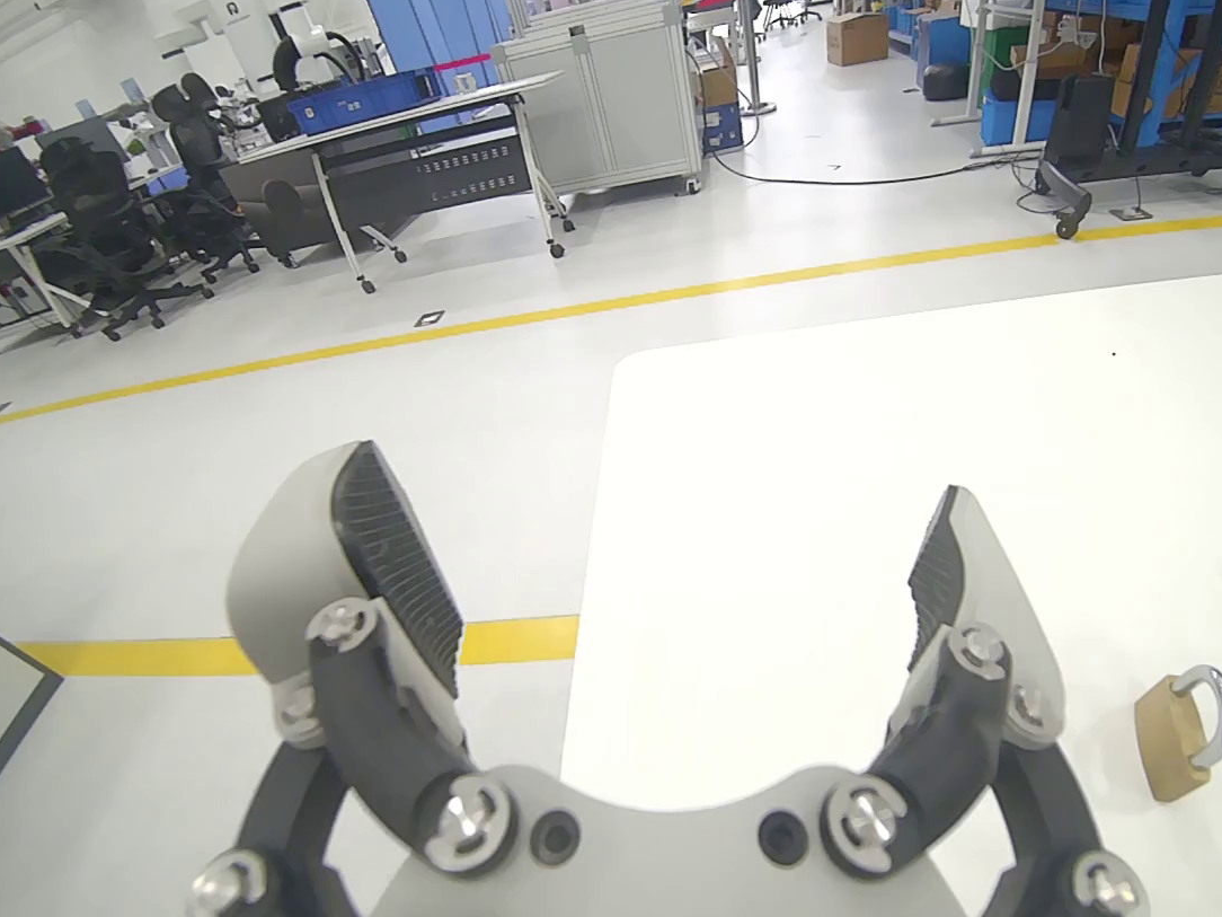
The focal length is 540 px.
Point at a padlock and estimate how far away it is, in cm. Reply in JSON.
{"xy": [1179, 740], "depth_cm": 21.1}
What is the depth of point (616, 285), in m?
2.315
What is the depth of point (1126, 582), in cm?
28.9
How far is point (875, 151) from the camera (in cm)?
302.8
